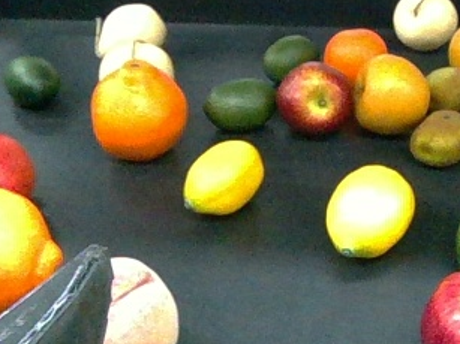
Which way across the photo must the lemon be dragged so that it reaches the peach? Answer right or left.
left
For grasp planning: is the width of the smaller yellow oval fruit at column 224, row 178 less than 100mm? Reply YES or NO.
YES
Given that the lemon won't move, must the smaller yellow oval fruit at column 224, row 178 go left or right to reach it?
right
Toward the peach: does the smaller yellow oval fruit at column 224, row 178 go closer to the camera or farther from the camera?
closer
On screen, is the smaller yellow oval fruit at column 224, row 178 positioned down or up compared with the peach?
up
